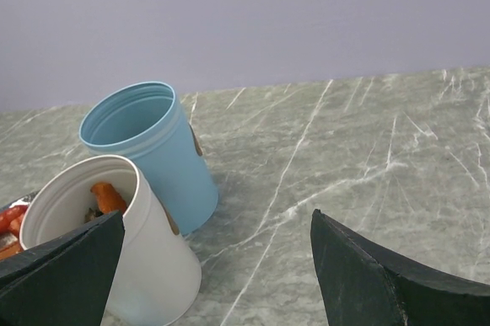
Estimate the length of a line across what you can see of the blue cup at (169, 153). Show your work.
Physical size ≈ 17.9 cm
Edge pixels: (106, 97), (218, 197)
Size in pixels = √((218 − 106)² + (197 − 97)²) = 150 px
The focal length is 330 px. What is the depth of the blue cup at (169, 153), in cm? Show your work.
Depth = focal length × physical size / size in pixels = 330 × 17.9 / 150 = 39.4 cm
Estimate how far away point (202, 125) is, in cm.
55.2
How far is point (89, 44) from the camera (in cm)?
61.3
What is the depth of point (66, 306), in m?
0.098
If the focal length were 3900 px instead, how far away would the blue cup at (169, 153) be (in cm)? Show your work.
Depth = focal length × physical size / size in pixels = 3900 × 17.9 / 150 = 465.4 cm
